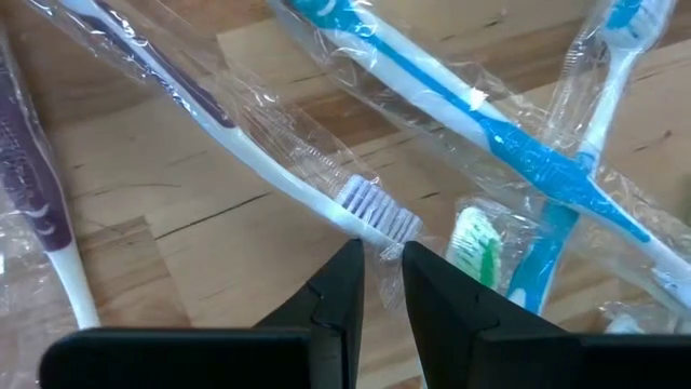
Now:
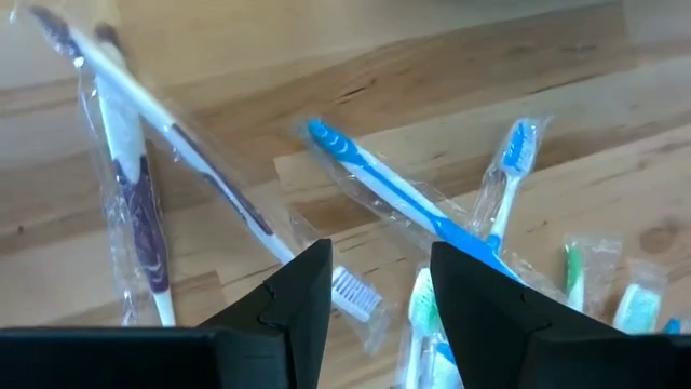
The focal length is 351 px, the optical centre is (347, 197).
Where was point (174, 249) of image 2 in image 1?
[74, 184]
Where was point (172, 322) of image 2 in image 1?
[86, 292]
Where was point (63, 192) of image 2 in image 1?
out of view
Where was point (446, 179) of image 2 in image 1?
[508, 63]
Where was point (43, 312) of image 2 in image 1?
out of view
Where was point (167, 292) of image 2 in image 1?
[72, 249]
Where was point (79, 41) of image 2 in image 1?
out of view
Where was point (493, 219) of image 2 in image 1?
[586, 126]
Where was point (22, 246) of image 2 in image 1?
out of view
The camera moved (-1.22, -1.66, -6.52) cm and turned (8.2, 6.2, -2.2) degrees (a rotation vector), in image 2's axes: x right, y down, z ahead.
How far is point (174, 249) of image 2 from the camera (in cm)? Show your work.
Same point in image 1: (74, 184)
Lens distortion: small
Corrected for the turn = (74, 184) rotated by (-8.2, -6.2, 2.2) degrees = (6, 223)
Shift in x = 6 − 174 = -168 px
Pixels from centre = 6 − 347 = -341 px
Depth = (focal length × move right − pixels from centre × move ahead) ÷ shift = (351 × (-1.22) − (-341) × (-6.52)) ÷ (-168) = (-428.22 − 2223.32) ÷ (-168) = -2651.54 ÷ (-168) = 15.8 cm
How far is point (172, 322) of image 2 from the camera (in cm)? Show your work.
Same point in image 1: (86, 292)
Lens distortion: small
Corrected for the turn = (86, 292) rotated by (-8.2, -6.2, 2.2) degrees = (0, 348)
Shift in x = 0 − 172 = -172 px
Pixels from centre = 0 − 347 = -347 px
Depth = (focal length × move right − pixels from centre × move ahead) ÷ shift = (351 × (-1.22) − (-347) × (-6.52)) ÷ (-172) = (-428.22 − 2262.44) ÷ (-172) = -2690.66 ÷ (-172) = 15.6 cm
